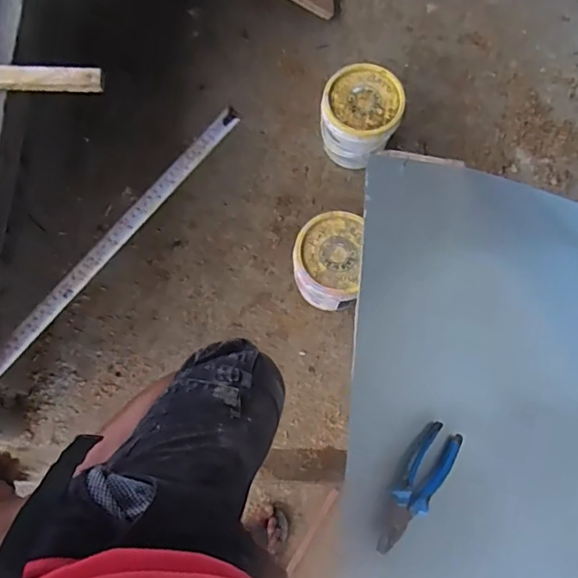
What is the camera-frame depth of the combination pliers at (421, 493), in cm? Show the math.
Edge pixels: (450, 434), (381, 554)
Physical span parallel to the image plane: about 19.2 cm
Span in the image = sqrt((450 - 381)^2 + (554 - 434)^2) = 138 px
Focal length: about 540 px
Depth = focal length * physical span / span in the image = 540 * 19.2 / 138 = 75.1 cm
